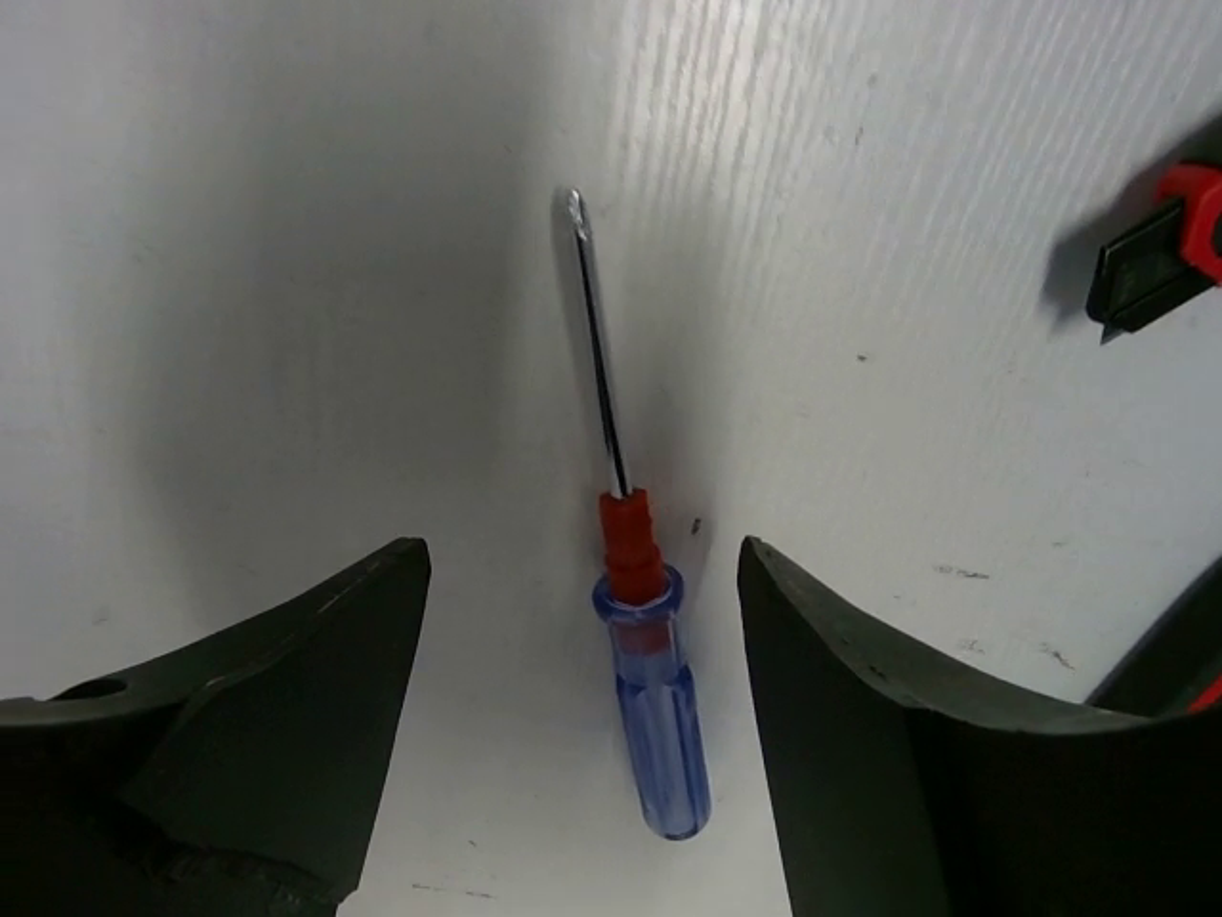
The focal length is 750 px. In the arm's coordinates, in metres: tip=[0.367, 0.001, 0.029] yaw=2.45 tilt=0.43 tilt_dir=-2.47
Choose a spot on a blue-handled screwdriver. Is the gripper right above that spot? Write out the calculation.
Blue-handled screwdriver: at (638, 593)
Where the gripper would land: (575, 506)
Offset right in the image ≈ 0.013 m
Offset up in the image ≈ -0.014 m
Image right, in the arm's axes = (cos(yaw), sin(yaw)) = (cos(2.45), sin(2.45)) = (-0.770, 0.638)
Image up, in the arm's axes = (-sin(yaw), cos(yaw)) = (-0.638, -0.770)
Move = offset right × image right + offset up × image up = 0.013 × (-0.770, 0.638) + (-0.014) × (-0.638, -0.770) = (-0.001, 0.019) m
New position = tip + move = (0.367, 0.001) + (-0.001, 0.019) = (0.366, 0.020) m
Distance to move = √((-0.001)² + 0.019²) = 0.019 m
Lined up (within 0.02 m)? 0.019 < 0.02, so yes
